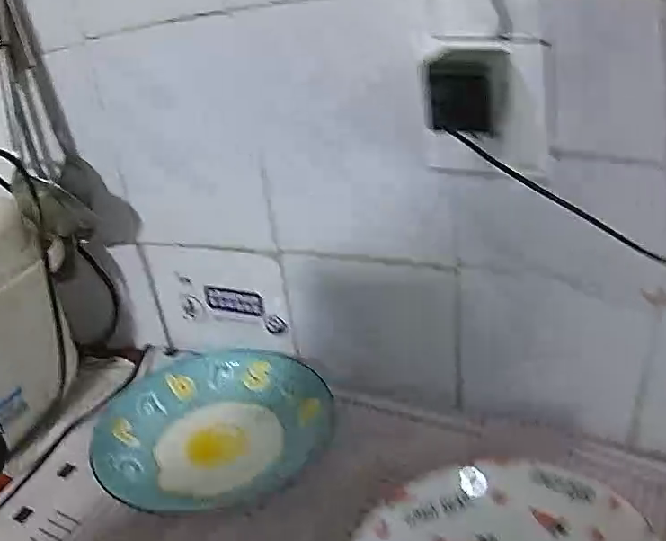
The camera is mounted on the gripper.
How far does the camera sit from point (565, 41)? -> 0.392m.
Tell me the distance between point (510, 428) and point (222, 263). -> 0.288m.
quick q: point (590, 368) under 0.8m from the cam? Answer yes or no. -> Yes.
how far apart point (590, 368) and point (350, 236) -> 0.213m.
Which is further off, point (505, 239) or point (222, 263)? -> Point (222, 263).
What distance separates point (350, 236) from the camera? -> 0.531m.
What's the z-distance of point (125, 457) from the camera? -> 0.514m.
How far into the scene is point (510, 428), counting from the camera? -> 0.520m.
